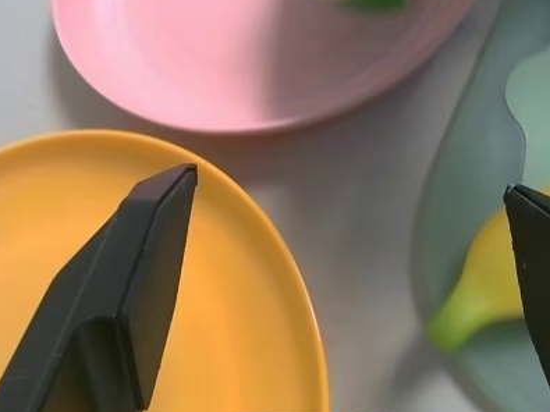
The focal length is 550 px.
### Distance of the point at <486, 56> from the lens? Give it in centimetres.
21.7 centimetres.

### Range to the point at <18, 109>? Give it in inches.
10.3 inches.

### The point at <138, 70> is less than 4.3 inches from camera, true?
No.

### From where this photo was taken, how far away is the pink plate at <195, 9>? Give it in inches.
10.2 inches.

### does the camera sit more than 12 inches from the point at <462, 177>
No.

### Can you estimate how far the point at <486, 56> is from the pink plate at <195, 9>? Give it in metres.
0.136 metres.

